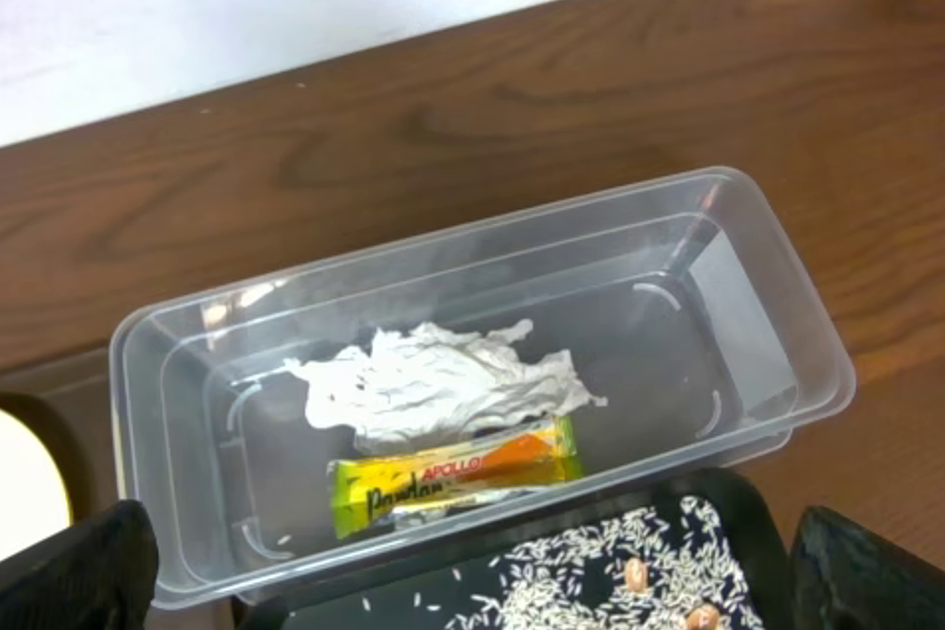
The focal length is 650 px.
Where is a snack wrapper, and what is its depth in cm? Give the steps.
Location: (387, 488)
Edge pixels: (330, 501), (573, 443)
Size in the image = sqrt((573 - 330)**2 + (501 - 443)**2) = 250 px
True size ~ 13.3 cm
Depth = focal length * true size / size in the image = 650 * 13.3 / 250 = 34.6 cm
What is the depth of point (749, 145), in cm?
45.4
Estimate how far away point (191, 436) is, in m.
0.328
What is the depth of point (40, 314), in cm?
40.8
